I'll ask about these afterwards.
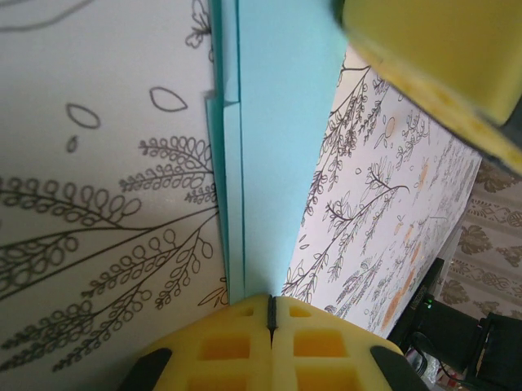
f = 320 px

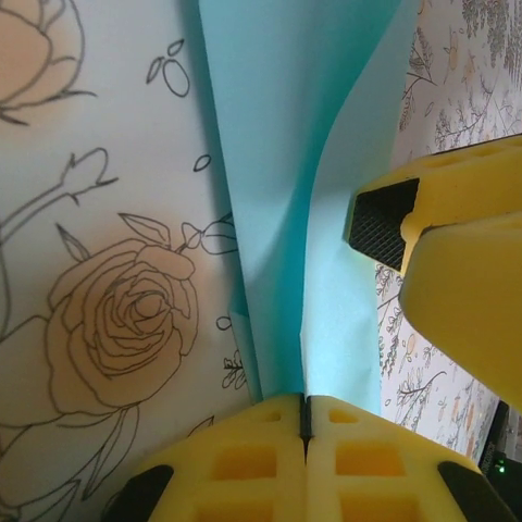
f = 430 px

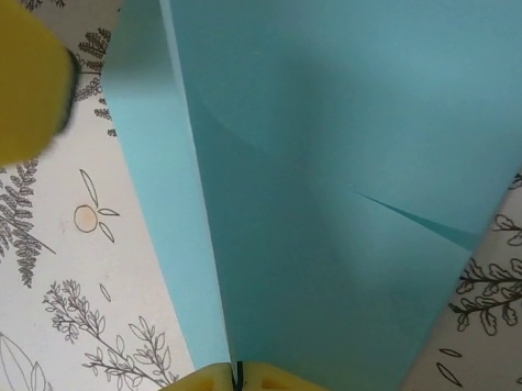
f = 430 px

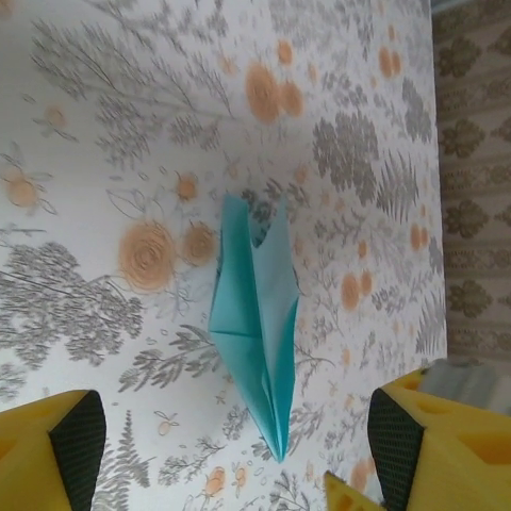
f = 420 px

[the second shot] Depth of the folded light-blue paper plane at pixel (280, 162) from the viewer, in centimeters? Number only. 8.5
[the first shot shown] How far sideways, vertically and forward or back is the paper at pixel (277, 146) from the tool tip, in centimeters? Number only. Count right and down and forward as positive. (0.1, -5.0, 0.0)
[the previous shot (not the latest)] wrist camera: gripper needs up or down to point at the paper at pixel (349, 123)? up
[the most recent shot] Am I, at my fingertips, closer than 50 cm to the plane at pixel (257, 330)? Yes
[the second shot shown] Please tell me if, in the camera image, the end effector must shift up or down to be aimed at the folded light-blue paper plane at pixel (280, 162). up
